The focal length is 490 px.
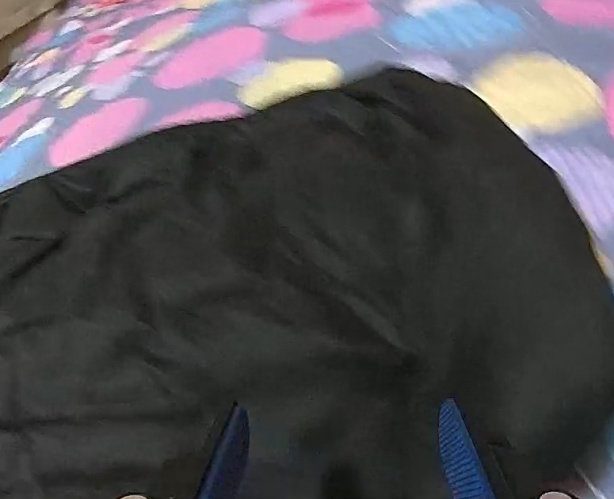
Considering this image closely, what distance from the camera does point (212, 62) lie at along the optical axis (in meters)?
0.557

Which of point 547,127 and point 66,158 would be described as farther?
point 66,158

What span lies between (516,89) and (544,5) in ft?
0.702

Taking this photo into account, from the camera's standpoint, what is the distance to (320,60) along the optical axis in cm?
47.3

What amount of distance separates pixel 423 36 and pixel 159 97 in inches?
11.73

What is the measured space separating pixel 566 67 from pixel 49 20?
2.063 metres

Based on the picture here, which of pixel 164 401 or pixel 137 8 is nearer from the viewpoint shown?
pixel 164 401

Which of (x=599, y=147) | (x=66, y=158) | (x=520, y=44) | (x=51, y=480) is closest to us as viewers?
(x=51, y=480)

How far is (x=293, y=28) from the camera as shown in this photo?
1.835 ft

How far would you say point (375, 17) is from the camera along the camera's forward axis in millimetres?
522

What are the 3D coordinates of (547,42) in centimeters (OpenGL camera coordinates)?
(21.5, 19.6, -38.1)

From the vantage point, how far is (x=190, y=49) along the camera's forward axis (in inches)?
24.68

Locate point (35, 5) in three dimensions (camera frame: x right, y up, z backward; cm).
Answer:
(-112.9, 102.3, -160.0)

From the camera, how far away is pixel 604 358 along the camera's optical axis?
0.434ft

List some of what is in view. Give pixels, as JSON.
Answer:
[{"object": "jacket", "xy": [221, 300]}]

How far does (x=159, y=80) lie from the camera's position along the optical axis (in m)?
0.571

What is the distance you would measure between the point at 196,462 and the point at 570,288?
0.135 meters

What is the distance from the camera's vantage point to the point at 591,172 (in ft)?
0.847
